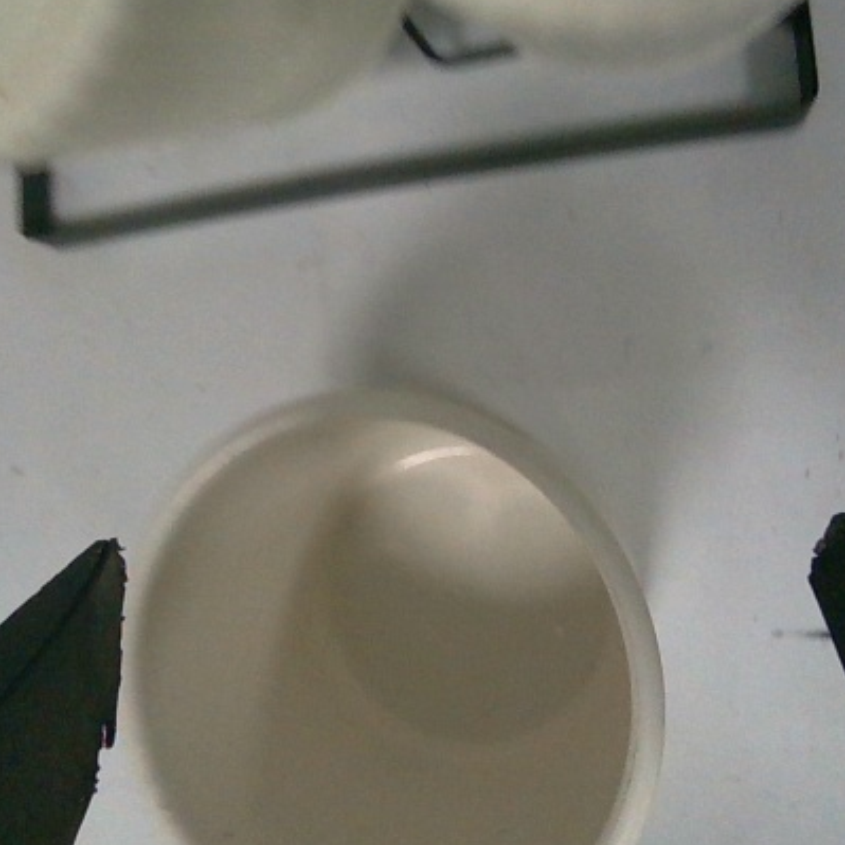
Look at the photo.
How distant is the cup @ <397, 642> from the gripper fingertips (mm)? Roughly 127 millimeters.
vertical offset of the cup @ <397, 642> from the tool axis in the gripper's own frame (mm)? Down 103 millimeters.
